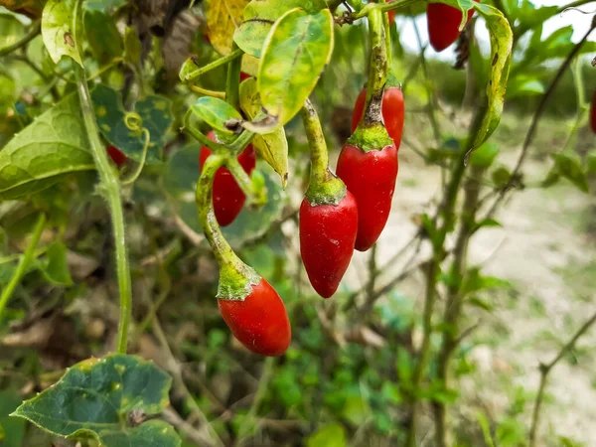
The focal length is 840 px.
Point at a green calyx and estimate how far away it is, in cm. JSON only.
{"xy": [371, 138], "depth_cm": 20.5}
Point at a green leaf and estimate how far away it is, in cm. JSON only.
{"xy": [294, 61], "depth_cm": 17.7}
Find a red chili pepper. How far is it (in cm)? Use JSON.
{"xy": [370, 188], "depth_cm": 20.7}
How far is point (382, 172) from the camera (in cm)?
20.6
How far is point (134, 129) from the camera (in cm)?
28.8
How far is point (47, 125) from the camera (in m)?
0.277
